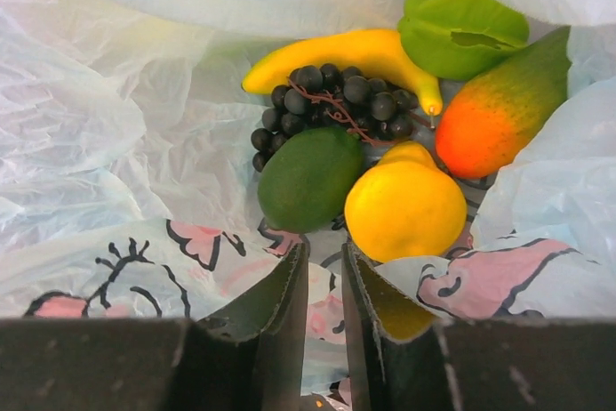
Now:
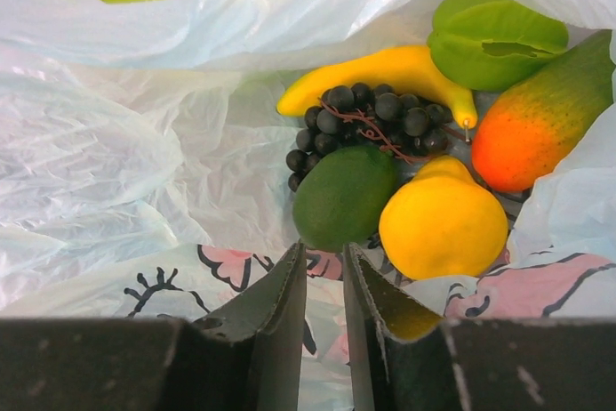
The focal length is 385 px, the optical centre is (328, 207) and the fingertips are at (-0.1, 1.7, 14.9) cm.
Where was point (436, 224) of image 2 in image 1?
[401, 208]
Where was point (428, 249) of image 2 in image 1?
[393, 232]
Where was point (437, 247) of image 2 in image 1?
[401, 230]
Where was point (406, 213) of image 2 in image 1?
[372, 196]
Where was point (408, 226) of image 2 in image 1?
[373, 209]
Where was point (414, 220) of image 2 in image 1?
[380, 203]
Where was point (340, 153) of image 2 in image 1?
[308, 134]
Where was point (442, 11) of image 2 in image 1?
out of view
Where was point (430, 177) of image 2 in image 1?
[395, 162]
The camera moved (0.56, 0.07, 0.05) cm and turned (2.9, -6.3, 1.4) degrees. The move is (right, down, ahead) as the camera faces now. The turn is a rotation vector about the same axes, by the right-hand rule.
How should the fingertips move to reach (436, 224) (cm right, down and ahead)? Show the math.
In image 1: (401, 208)
Lens distortion: small
Without the rotation = (401, 208) rotated by (-2.9, 6.3, -1.4) degrees = (446, 225)
Parallax in x = 446 - 436 = 10 px
Pixels from centre = 446 - 328 = 118 px
Depth = (focal length * move right - pixels from centre * move ahead) / parallax = (385 * 0.56 - 118 * 0.05) / 10 = (215.6 - 5.9) / 10 = 209.7 / 10 = 21.0 cm
Right of the camera = (x - centre x) * depth / focal length = (436 - 328) * 21.0 / 385 = 5.9 cm
Down from the camera = (y - centre y) * depth / focal length = (224 - 207) * 21.0 / 385 = 0.9 cm
Offset = (right, down, depth) - fingertips = (5.9, 0.9, 21.0) - (-0.1, 1.7, 14.9) = (6.0, -0.8, 6.1) cm
Is that point where the fingertips would close? no
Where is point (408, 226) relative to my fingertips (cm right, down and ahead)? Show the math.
In image 1: (373, 209)
Lens distortion: small
Without the rotation = (373, 209) rotated by (-2.9, 6.3, -1.4) degrees = (417, 227)
Parallax in x = 417 - 408 = 9 px, too small to triangulate
Depth by eye: about 22.6 cm
Right of the camera = (x - centre x) * depth / focal length = (408 - 328) * 22.6 / 385 = 4.7 cm
Down from the camera = (y - centre y) * depth / focal length = (226 - 207) * 22.6 / 385 = 1.1 cm
Offset = (right, down, depth) - fingertips = (4.7, 1.1, 22.6) - (-0.1, 1.7, 14.9) = (4.8, -0.6, 7.7) cm
Is that point where the fingertips would close? no
